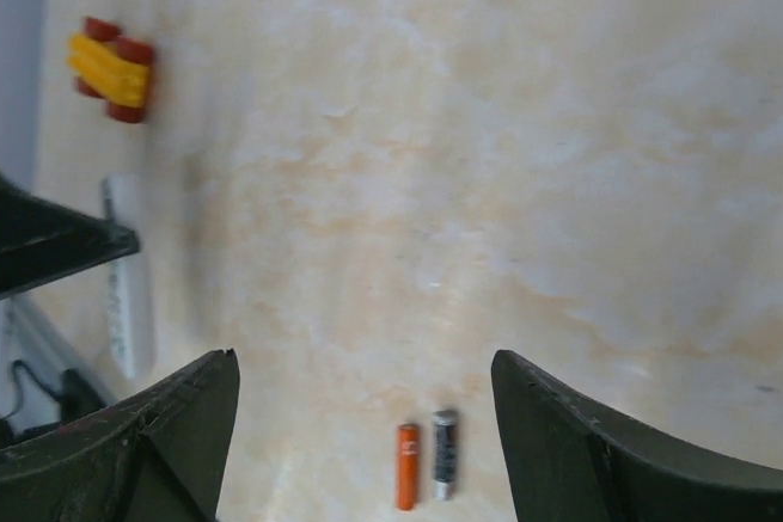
[request] Please indicate whether the orange-red battery located at (408, 433) is to the left or right of the robot's gripper in the image.
[reply] right
[request] Which direction in the image should the dark battery located at (447, 415) move to be in line with the gripper? Say right or left.
[reply] left
[request] Assess: does a 20 millimetres forward motion of the gripper take the fingertips past the orange-red battery located at (408, 433)? Yes or no?
[reply] No.
